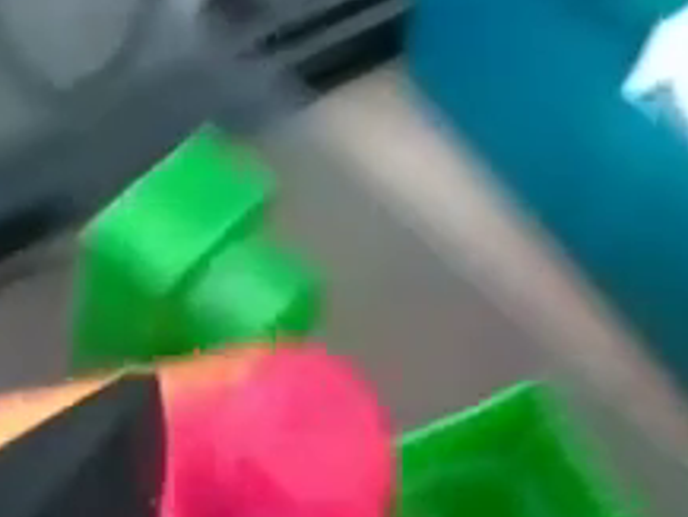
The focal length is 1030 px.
From this vantage point, how far off is point x=134, y=201? Roughly is fine.
Close to 195 millimetres.
Checking: how far is point x=480, y=347 from point x=134, y=201? Roughly is fine.
Straight line: 103 millimetres.
Compute the depth of point x=489, y=109 in camera coordinates. Roughly is fine.
The depth is 279 millimetres.
Which lies at the greater depth: point x=220, y=150 or point x=473, y=7?
Point x=473, y=7 sits farther back.
What's the range from the camera to point x=473, y=49? Roughly is fine.
273 millimetres, roughly.
How far from point x=616, y=242 is point x=473, y=7? Roughly is fine.
Looks like 71 millimetres.
